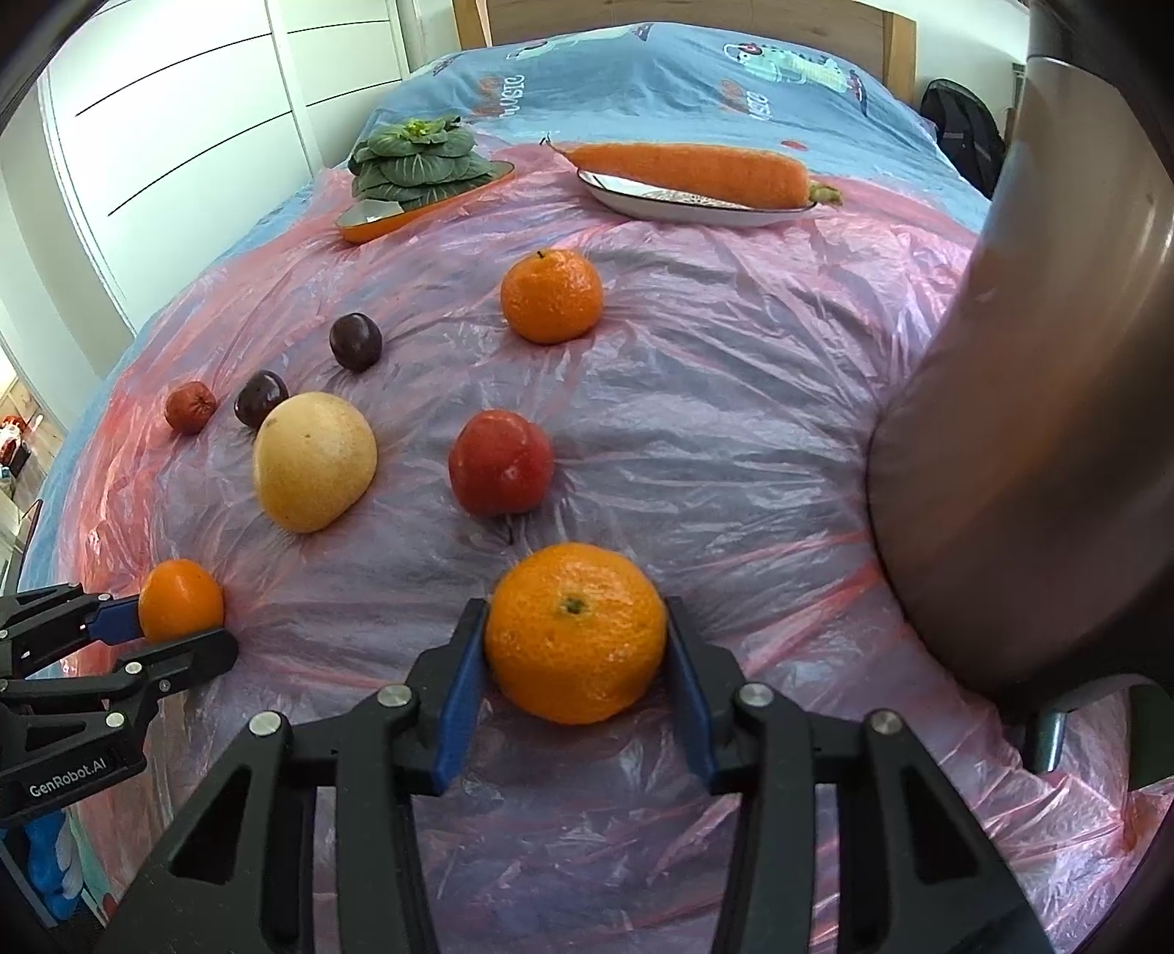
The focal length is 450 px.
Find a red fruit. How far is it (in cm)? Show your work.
Location: (503, 459)
Opposite edges: (448, 468), (552, 456)
Apparent size = √((552 − 448)² + (468 − 456)²) = 105 px
Actual size ≈ 3.1 cm
Distance from the camera = focal length × actual size / apparent size = 450 × 3.1 / 105 = 13.3 cm
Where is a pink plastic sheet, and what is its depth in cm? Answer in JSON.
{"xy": [711, 419], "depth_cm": 14.7}
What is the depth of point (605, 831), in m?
0.08
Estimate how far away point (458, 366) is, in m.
0.18
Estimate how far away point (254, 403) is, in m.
0.18
